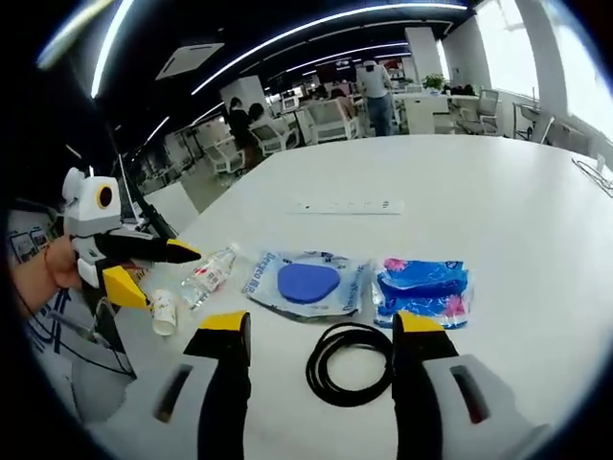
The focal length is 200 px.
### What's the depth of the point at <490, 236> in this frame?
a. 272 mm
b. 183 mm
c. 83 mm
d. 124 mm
a. 272 mm

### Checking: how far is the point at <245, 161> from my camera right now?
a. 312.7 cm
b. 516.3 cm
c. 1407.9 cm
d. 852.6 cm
a. 312.7 cm

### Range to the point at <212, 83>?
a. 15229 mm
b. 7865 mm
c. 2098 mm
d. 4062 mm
d. 4062 mm

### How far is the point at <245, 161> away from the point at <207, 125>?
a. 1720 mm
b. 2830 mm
b. 2830 mm

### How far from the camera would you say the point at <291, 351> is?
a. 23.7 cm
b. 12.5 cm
a. 23.7 cm

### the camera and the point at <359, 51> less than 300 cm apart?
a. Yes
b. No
b. No

